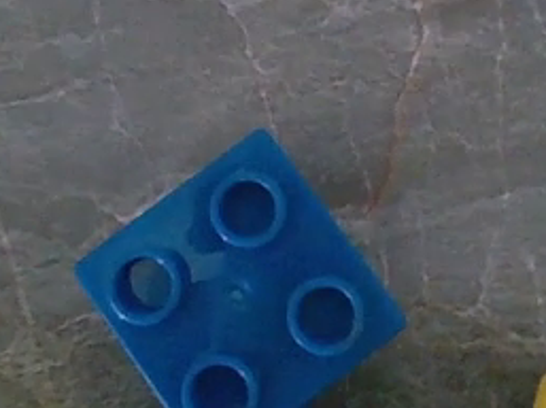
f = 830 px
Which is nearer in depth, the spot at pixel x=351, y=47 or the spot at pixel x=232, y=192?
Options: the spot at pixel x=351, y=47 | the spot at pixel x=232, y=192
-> the spot at pixel x=232, y=192
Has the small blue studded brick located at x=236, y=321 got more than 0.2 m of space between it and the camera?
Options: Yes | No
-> No
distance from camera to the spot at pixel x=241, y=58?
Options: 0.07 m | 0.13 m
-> 0.13 m
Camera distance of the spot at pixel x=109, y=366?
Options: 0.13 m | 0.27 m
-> 0.13 m
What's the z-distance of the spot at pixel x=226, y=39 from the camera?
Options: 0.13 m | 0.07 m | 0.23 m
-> 0.13 m
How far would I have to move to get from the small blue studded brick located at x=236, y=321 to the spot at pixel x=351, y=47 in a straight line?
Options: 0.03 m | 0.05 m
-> 0.05 m
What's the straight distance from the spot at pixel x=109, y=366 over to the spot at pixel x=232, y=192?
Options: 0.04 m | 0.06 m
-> 0.04 m
